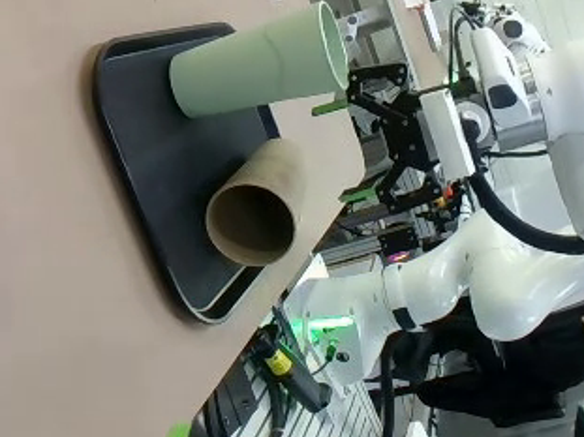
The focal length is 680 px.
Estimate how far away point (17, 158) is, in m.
0.41
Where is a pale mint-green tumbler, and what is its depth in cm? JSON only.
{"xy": [286, 59], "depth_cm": 58.9}
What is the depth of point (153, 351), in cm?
49.8
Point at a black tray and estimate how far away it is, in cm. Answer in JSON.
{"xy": [173, 158], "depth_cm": 61.0}
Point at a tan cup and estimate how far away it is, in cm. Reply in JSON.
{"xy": [252, 214], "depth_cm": 68.8}
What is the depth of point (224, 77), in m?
0.61
